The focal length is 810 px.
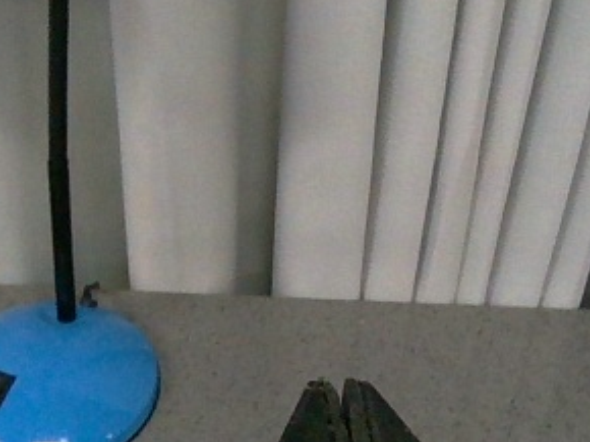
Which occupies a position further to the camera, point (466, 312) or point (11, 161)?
point (466, 312)

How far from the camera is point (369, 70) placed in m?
0.457

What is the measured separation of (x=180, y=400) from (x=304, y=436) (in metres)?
0.408

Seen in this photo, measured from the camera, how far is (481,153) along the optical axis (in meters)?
0.500

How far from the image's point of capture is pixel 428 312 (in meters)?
0.560

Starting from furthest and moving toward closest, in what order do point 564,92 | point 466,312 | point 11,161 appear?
point 466,312 > point 11,161 > point 564,92

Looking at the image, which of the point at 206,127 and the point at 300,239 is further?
the point at 300,239

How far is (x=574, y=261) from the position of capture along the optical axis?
55.2 cm

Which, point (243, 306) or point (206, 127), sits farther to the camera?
point (243, 306)

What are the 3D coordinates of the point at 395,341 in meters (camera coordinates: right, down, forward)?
(0.065, 0.079, 0.534)

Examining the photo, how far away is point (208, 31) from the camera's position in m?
0.458

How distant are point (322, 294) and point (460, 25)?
0.210m

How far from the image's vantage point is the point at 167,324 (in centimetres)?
53.6

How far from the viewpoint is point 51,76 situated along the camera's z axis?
404 millimetres

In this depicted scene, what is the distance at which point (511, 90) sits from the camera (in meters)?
0.471

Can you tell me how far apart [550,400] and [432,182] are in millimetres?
150

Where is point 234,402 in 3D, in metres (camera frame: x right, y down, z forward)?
(-0.036, 0.108, 0.479)

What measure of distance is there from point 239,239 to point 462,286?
0.159 metres

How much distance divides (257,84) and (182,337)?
0.558 feet

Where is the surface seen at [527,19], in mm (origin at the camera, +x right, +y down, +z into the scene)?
(125, -109, 444)

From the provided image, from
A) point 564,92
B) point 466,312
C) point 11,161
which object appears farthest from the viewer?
point 466,312

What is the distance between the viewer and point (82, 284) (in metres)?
0.582

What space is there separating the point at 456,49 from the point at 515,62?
1.34 inches
